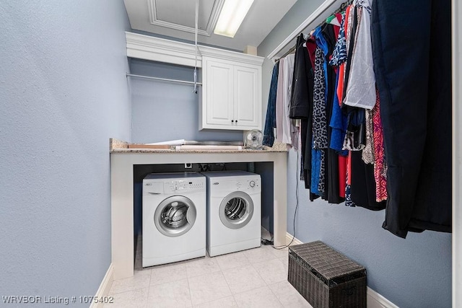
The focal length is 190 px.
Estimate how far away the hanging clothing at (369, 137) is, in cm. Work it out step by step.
Edges: (366, 109), (368, 164)
True span ~ 22.3 cm
Span in the image = sqrt((368 - 366)**2 + (164 - 109)**2) = 55 px
Distance from the camera = focal length * true span / span in the image = 190 * 22.3 / 55 = 77.0 cm
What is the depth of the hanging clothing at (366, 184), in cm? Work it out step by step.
Edges: (352, 151), (371, 210)
True span ~ 28.5 cm
Span in the image = sqrt((371 - 352)**2 + (210 - 151)**2) = 62 px
Distance from the camera = focal length * true span / span in the image = 190 * 28.5 / 62 = 87.3 cm
